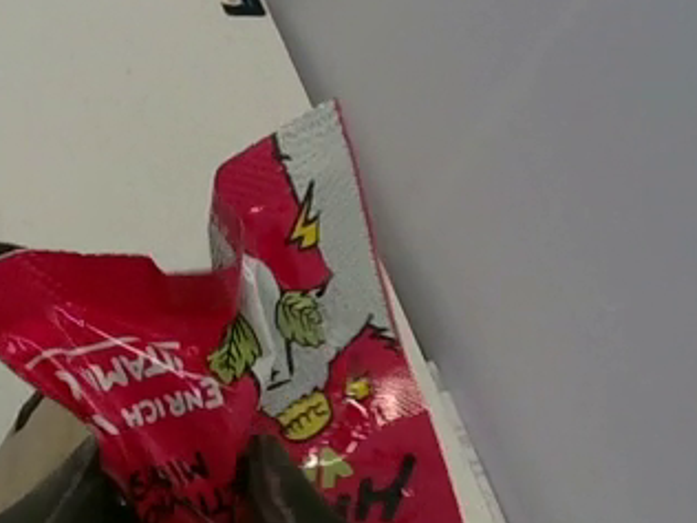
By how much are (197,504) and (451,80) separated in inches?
17.31

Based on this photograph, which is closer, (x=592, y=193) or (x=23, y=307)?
(x=23, y=307)

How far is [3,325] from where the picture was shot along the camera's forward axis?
0.397ft

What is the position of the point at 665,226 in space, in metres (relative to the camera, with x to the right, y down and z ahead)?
(0.140, -0.014, 0.416)

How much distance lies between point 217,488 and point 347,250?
51 mm

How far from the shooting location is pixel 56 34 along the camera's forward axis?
0.60 m

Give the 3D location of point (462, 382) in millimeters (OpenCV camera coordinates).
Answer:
(69, 76, 546)

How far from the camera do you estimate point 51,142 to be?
540 millimetres

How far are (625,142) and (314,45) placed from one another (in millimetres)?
297

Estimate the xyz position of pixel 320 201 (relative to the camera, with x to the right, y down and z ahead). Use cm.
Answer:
(-0.5, -1.1, 15.9)

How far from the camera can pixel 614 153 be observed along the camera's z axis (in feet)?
1.44

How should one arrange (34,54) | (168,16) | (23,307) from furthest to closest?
(168,16), (34,54), (23,307)

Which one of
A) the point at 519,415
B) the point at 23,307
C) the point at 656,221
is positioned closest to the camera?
the point at 23,307

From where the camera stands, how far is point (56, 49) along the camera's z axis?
0.59 meters

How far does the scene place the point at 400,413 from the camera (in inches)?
6.32

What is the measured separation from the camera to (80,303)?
0.13 metres

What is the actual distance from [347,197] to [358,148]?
1.548 ft

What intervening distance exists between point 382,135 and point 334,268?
45.1 cm

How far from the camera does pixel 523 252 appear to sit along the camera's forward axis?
49.5 centimetres

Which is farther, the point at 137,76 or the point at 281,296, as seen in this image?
the point at 137,76

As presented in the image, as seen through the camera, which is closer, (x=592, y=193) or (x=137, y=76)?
(x=592, y=193)

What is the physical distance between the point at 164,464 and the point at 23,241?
1.306 ft

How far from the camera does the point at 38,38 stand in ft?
1.94
